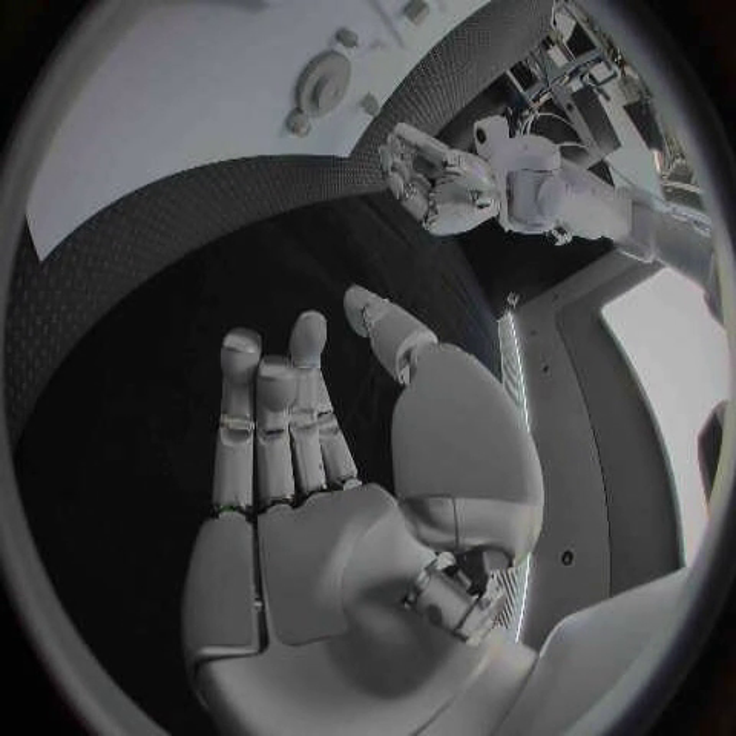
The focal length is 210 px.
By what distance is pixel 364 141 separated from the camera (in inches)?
11.17

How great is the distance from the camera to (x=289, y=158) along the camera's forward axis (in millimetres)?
200

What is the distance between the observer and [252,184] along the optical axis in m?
0.186

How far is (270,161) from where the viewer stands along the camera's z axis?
180 millimetres

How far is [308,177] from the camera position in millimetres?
267

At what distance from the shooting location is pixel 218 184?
5.71 inches

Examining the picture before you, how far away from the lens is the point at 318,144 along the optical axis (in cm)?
21.2
